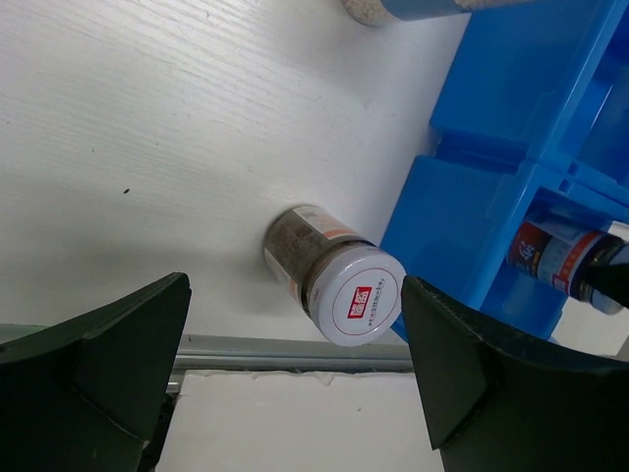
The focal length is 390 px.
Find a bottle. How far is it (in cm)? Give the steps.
Position in the image: (562, 253)
Opposite edges: (559, 289), (590, 228)
Span in pixels = √((590 - 559)² + (289 - 228)²) = 68 px
Real span ≈ 5.5 cm
Distance = focal length · real span / span in pixels = 390 · 5.5 / 68 = 31.5 cm
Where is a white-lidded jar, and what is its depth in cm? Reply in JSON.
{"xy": [344, 280], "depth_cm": 21.0}
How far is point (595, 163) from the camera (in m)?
0.389
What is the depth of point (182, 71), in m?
0.224
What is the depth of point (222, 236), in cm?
27.3
